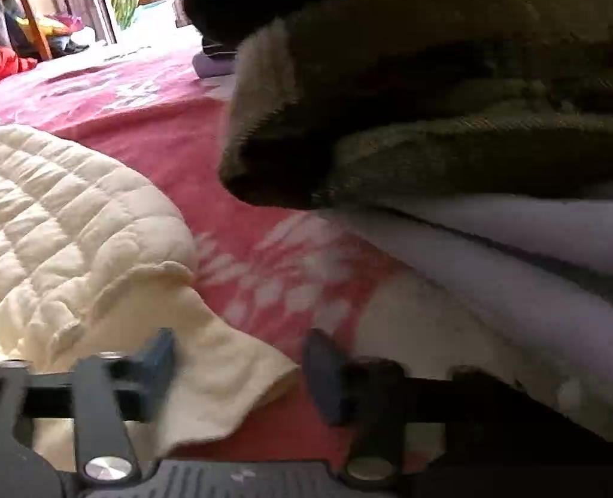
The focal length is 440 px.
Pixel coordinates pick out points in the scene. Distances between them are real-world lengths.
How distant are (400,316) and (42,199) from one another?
22.7 cm

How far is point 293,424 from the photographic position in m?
0.130

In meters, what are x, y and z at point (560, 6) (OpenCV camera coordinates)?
(0.054, -0.048, 0.070)

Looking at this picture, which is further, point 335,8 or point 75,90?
point 75,90

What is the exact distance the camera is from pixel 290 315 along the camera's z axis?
17.2 cm

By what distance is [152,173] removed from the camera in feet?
0.952

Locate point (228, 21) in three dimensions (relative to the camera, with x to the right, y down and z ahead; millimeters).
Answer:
(-22, -70, 123)

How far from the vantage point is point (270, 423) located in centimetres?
12.7

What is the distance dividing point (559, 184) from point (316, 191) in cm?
6.3

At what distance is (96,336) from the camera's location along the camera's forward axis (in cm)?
14.5

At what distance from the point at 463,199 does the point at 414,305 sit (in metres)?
0.088

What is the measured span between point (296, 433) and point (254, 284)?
76 mm

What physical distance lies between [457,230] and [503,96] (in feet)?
0.099

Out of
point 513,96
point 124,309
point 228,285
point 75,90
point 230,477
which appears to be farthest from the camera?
point 75,90

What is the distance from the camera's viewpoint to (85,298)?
15.6cm

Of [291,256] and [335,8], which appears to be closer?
[335,8]

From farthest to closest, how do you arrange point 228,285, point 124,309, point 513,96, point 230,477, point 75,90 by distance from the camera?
1. point 75,90
2. point 228,285
3. point 124,309
4. point 513,96
5. point 230,477

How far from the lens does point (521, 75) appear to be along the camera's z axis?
0.256ft

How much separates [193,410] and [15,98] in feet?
2.570

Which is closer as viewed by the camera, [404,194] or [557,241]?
[557,241]

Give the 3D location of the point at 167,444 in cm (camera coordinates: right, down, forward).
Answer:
(-3.8, 5.6, 11.4)

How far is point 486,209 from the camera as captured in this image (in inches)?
3.22

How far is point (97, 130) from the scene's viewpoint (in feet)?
1.196
